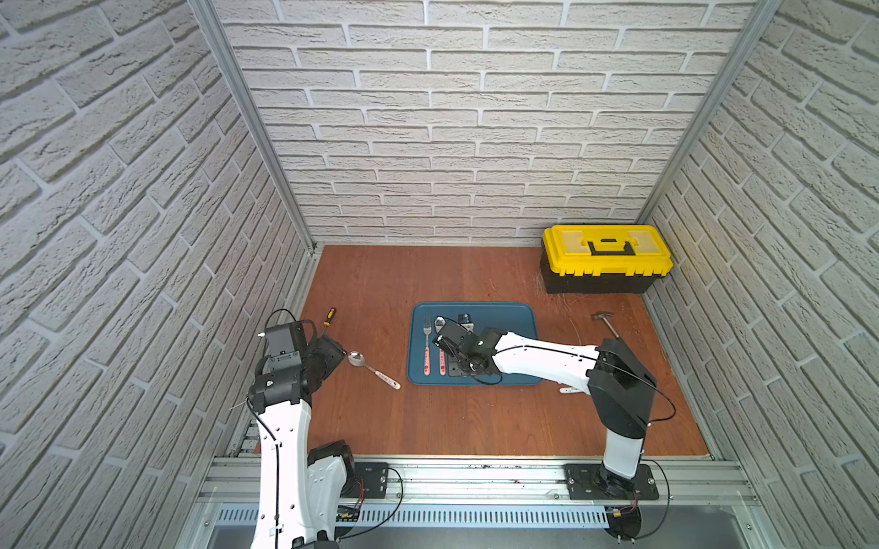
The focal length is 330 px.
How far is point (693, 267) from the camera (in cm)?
92.4
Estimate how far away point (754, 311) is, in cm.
73.4
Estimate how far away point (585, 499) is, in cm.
73.2
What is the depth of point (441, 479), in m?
0.78
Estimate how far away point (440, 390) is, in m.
0.89
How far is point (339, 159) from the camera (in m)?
1.00
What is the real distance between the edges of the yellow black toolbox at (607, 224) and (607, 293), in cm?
22.0
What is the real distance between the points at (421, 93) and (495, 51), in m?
0.20
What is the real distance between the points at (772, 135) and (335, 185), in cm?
111.5
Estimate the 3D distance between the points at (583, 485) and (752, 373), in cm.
45.4
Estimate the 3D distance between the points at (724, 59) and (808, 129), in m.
0.29
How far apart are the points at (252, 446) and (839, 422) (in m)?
1.20
